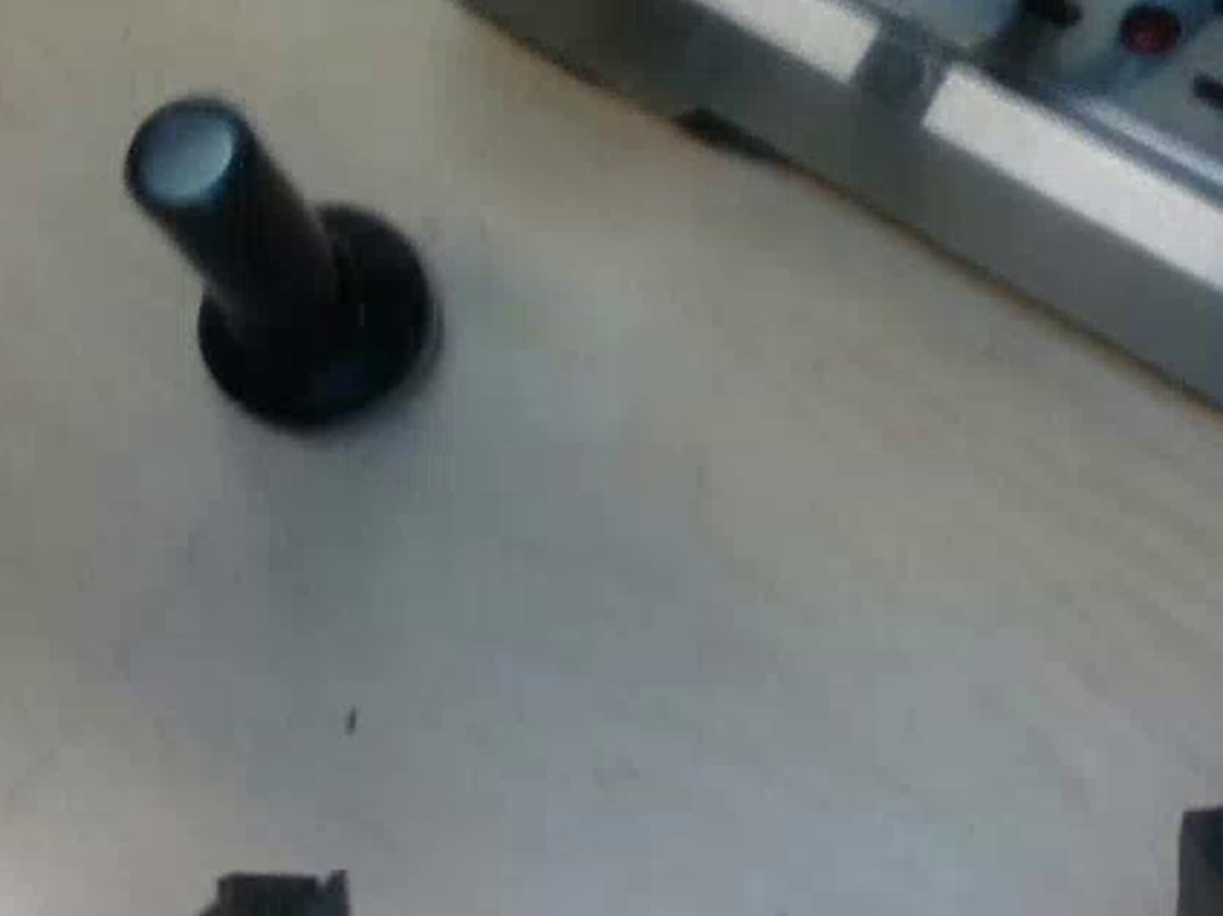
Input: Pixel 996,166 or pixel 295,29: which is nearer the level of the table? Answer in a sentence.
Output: Pixel 295,29 is lower.
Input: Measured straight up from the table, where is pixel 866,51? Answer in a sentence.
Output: Its height is 5.3 cm.
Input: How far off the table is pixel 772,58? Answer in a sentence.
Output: Its height is 4.6 cm.
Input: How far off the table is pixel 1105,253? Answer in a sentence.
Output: Its height is 4.3 cm.
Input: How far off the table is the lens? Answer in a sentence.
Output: The camera is at 32.9 cm.
